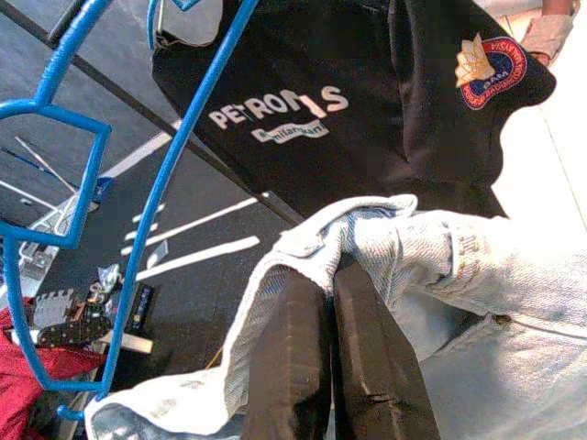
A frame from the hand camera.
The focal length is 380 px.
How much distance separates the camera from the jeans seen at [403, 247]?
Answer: About 11 centimetres.
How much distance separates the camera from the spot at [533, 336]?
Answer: About 13 centimetres.
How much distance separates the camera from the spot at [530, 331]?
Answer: About 13 centimetres.
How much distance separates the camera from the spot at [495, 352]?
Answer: About 14 centimetres.
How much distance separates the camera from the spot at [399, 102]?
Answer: About 41 centimetres.
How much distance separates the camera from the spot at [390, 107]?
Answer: About 42 centimetres.
